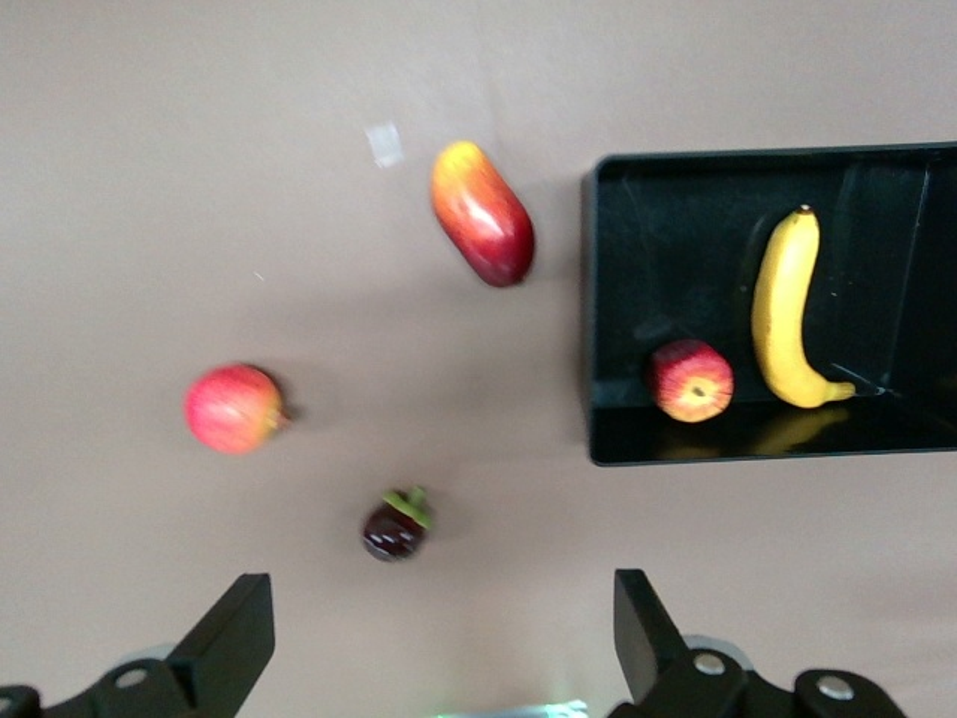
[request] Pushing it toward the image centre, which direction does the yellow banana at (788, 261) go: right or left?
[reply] Left.
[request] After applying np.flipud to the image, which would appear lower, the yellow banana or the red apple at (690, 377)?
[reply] The yellow banana.
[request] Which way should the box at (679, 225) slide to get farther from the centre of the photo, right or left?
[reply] Right.
